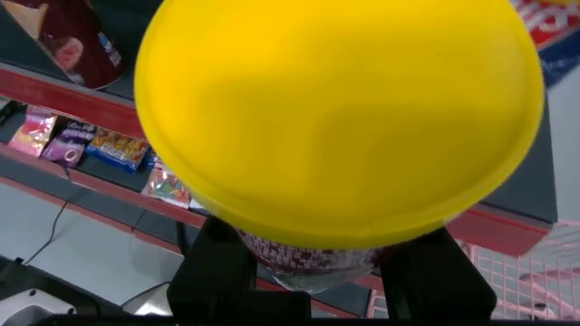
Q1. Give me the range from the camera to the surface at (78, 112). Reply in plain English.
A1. The image puts the surface at (78, 112) at a depth of 35.8 centimetres.

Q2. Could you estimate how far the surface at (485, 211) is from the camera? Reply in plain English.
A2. The range from the camera to the surface at (485, 211) is 25.7 centimetres.

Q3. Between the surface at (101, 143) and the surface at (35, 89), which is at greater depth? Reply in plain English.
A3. Of the two, the surface at (101, 143) and the surface at (35, 89), the farther is the surface at (101, 143).

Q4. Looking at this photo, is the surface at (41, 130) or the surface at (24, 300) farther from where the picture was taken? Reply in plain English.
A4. Comparing the surface at (24, 300) and the surface at (41, 130), the more distant object is the surface at (41, 130).

